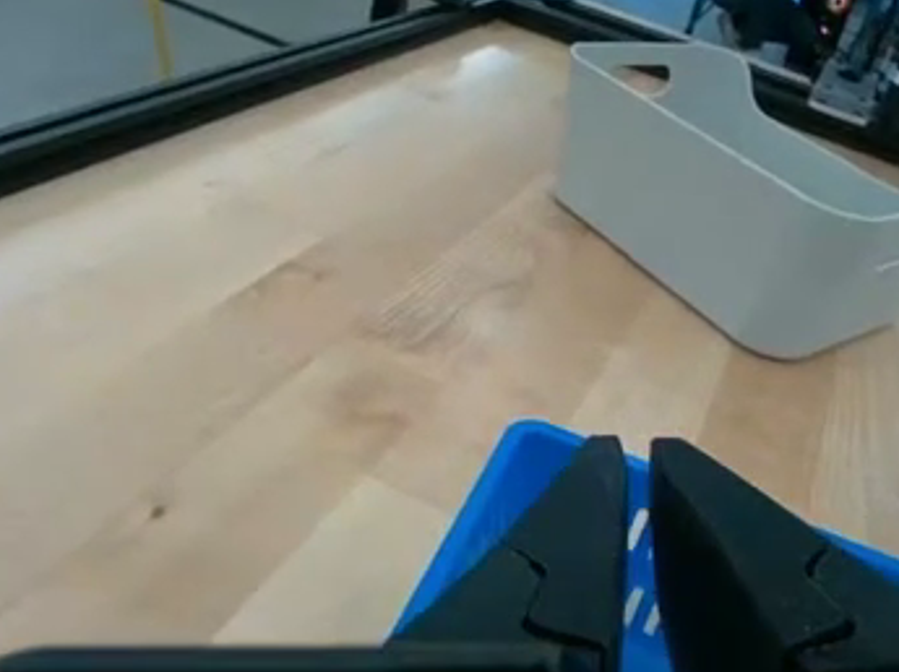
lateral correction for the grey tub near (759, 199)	79 millimeters right
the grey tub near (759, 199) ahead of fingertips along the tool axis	274 millimeters
